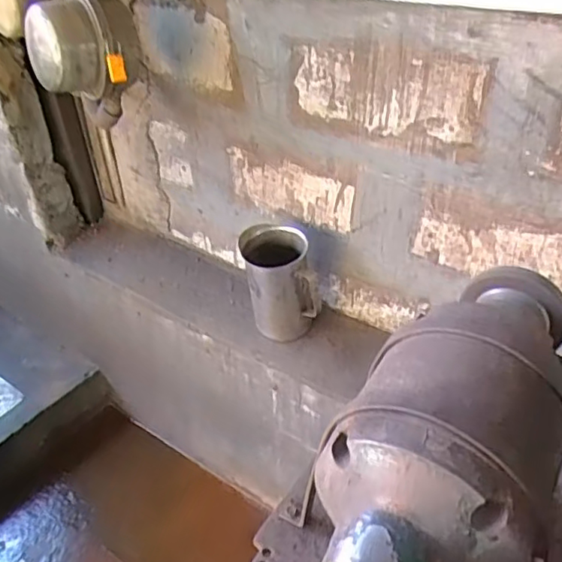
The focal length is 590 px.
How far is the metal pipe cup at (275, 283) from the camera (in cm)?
115.1
